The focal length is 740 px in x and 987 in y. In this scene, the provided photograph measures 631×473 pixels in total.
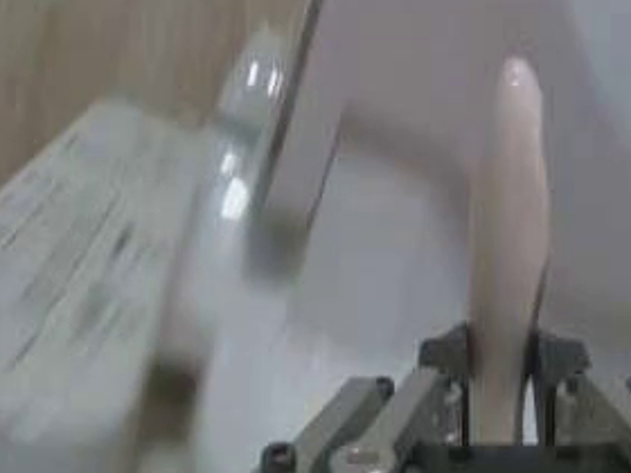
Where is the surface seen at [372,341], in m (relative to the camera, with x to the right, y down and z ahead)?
(0.028, 0.038, 0.364)

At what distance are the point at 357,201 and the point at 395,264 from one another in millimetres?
30

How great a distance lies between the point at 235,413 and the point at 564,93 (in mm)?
184

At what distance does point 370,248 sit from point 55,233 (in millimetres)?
136

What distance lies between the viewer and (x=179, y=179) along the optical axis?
0.39m

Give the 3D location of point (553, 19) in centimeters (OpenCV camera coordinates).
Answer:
(11.1, -7.6, 33.2)

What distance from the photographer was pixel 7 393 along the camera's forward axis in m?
0.20

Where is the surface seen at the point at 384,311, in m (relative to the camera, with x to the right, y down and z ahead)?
(0.034, 0.027, 0.363)

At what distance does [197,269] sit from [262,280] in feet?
0.09

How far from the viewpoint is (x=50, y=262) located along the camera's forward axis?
26.4 cm

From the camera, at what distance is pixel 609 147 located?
34.3 cm

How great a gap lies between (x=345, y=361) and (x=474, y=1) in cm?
14.1

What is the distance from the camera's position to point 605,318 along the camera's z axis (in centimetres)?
36.2

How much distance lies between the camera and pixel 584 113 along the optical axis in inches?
13.34

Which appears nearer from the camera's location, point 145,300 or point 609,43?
point 145,300

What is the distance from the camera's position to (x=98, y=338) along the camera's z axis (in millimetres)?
235

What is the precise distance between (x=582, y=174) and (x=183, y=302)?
189 mm

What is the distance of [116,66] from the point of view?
0.65 meters

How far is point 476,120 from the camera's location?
34.3 centimetres
